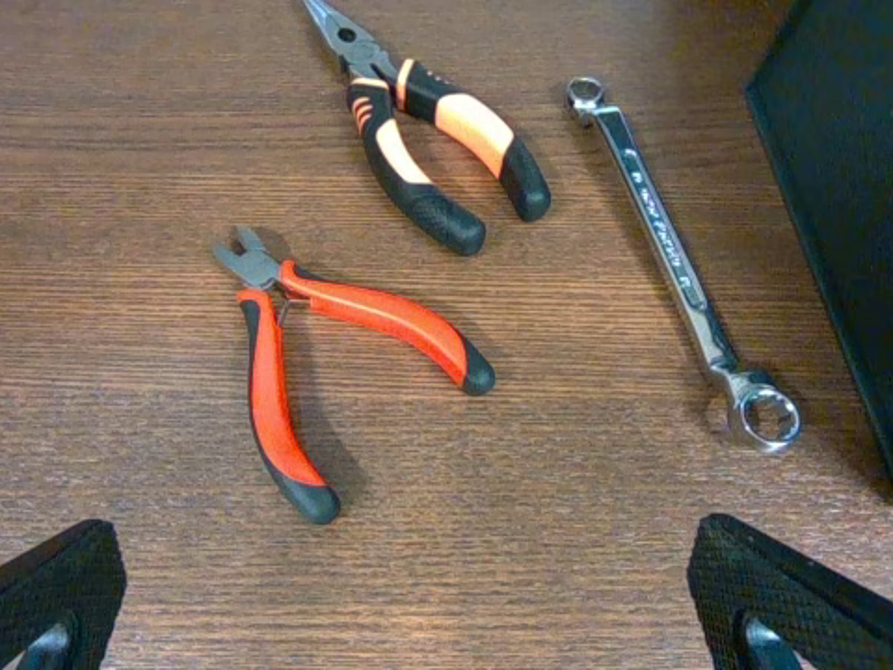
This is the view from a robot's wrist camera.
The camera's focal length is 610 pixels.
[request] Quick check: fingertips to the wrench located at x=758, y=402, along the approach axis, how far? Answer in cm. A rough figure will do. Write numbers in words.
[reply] Nine centimetres.
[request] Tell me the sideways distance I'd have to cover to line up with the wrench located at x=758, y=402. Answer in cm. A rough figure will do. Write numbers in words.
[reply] Right: eleven centimetres.
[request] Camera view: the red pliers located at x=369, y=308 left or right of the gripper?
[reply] Left.
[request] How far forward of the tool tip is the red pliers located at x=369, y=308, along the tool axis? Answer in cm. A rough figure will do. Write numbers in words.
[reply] Eleven centimetres.
